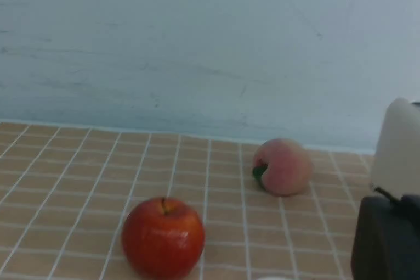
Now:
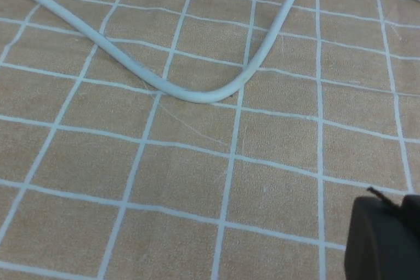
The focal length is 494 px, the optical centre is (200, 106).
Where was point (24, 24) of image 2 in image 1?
out of view
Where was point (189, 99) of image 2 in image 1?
out of view
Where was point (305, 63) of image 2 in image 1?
out of view
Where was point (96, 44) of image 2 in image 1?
out of view
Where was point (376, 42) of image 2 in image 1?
out of view
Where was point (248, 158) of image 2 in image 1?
out of view
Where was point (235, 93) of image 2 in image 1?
out of view
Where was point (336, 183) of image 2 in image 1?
out of view
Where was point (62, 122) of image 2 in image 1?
out of view
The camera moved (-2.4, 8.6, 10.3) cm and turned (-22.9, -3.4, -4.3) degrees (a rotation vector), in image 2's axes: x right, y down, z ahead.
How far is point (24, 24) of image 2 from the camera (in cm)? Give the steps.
In image 1: out of view, so can't triangulate
Depth by eye ≈ 30.5 cm
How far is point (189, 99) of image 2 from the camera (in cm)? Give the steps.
In image 1: out of view, so can't triangulate
Depth by eye ≈ 27.5 cm
